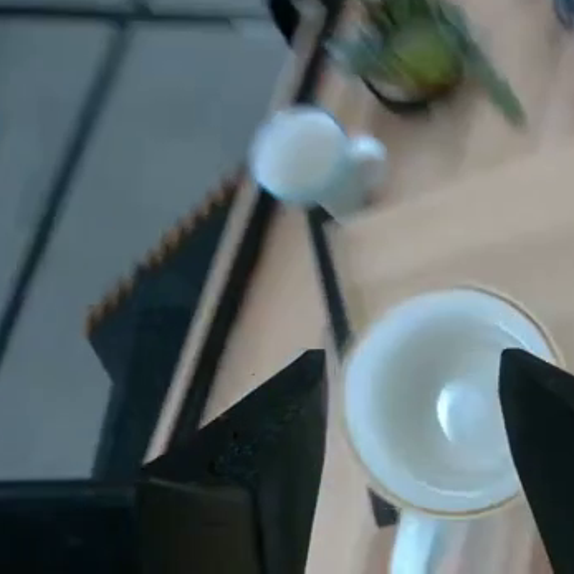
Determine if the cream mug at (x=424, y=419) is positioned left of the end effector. no
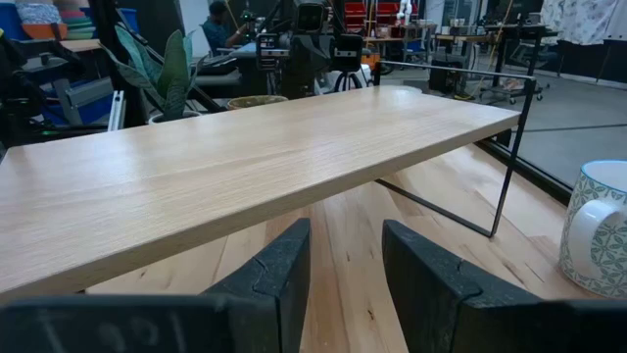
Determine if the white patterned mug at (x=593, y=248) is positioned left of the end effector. no
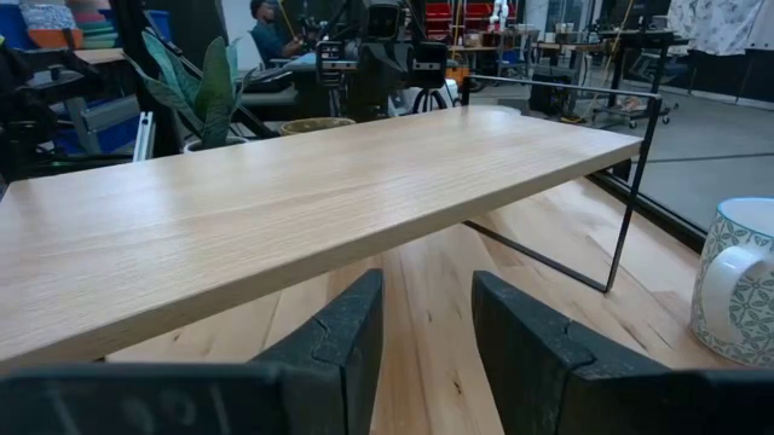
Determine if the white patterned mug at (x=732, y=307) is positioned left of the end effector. no
